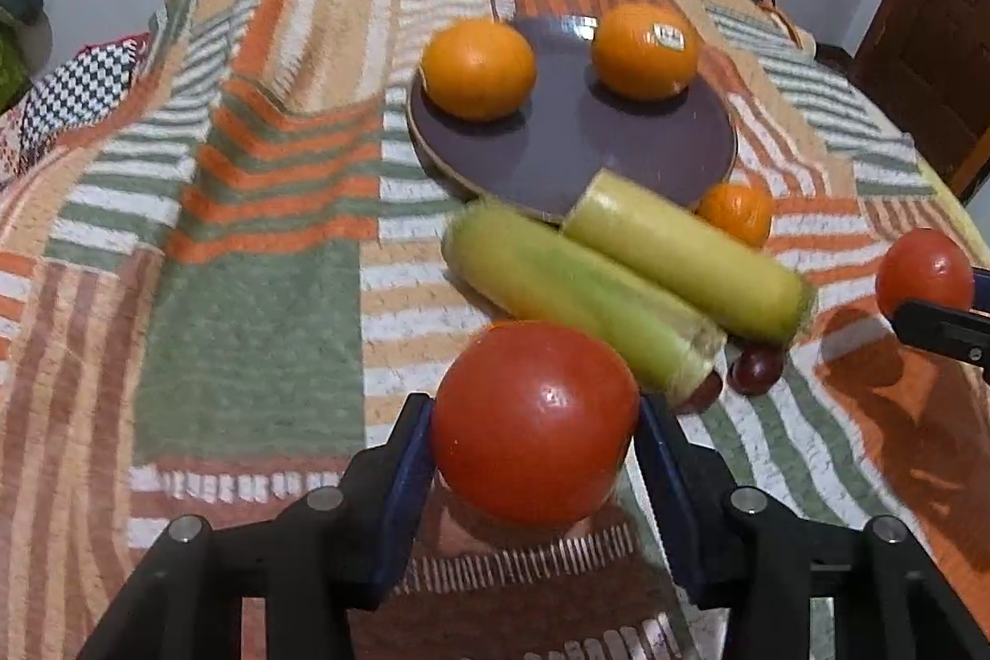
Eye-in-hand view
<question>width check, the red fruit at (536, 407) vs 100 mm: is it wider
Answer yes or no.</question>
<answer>No</answer>
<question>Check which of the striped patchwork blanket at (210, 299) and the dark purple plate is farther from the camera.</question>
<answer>The dark purple plate</answer>
